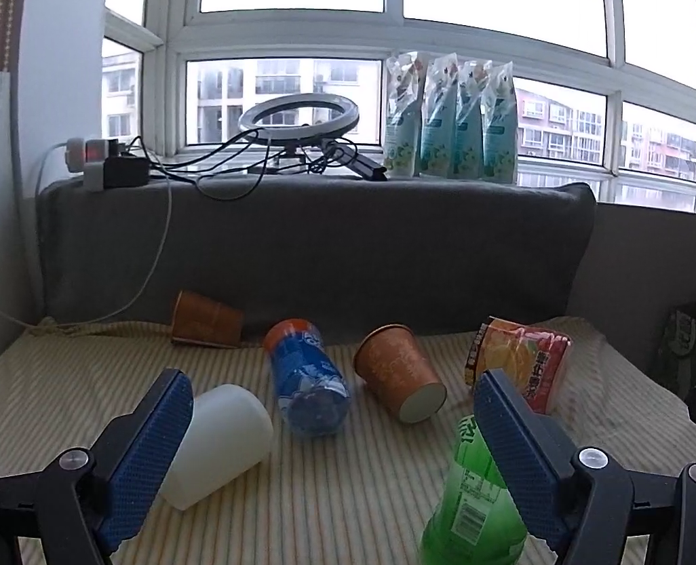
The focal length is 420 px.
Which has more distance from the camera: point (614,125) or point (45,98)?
Point (614,125).
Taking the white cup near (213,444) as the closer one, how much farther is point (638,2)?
About 81.5 cm.
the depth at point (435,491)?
About 30.4 cm.
